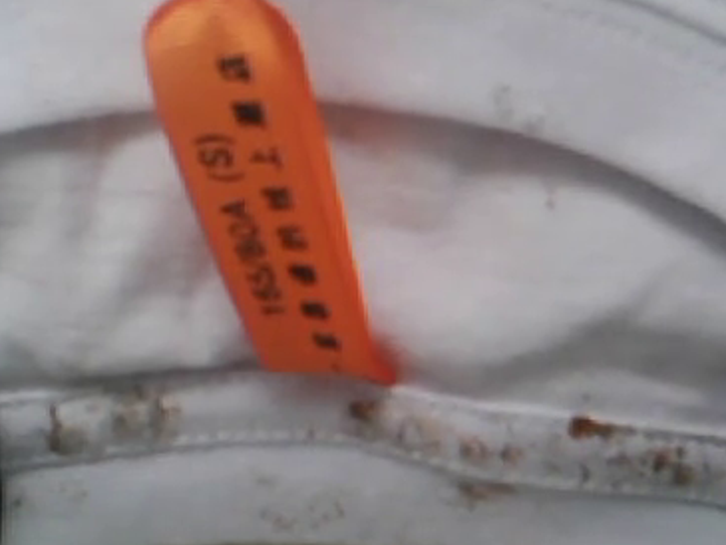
Q: If the gripper is at the image centre, which way, left or right, must it move in the image to reach the orange neck tag at (x=241, y=120)?
A: Left.
Q: If this photo were flipped left to right, which half would the orange neck tag at (x=241, y=120) appear in, right or left?
A: Right.
